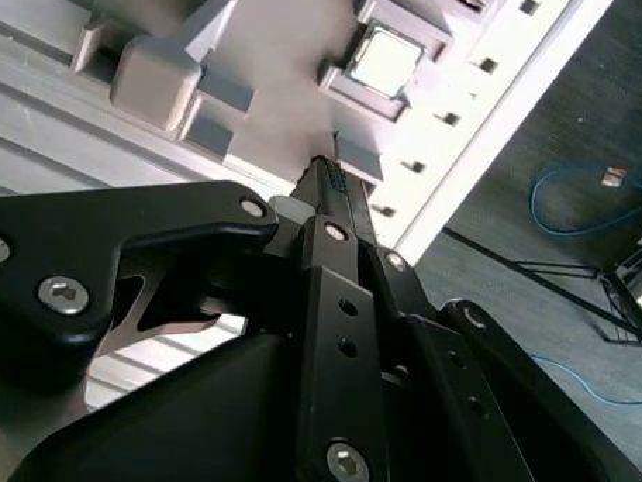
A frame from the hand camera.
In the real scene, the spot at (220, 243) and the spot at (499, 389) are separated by six centimetres, point to point.
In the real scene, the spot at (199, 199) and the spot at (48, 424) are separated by five centimetres, point to point.
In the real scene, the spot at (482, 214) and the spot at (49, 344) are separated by one hundred forty centimetres, point to point.
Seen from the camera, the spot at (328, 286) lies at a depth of ten centimetres.
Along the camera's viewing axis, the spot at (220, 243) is eleven centimetres out.
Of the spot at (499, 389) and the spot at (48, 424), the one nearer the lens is the spot at (48, 424).
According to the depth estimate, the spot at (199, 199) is eleven centimetres from the camera.
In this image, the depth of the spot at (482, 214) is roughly one hundred forty centimetres.
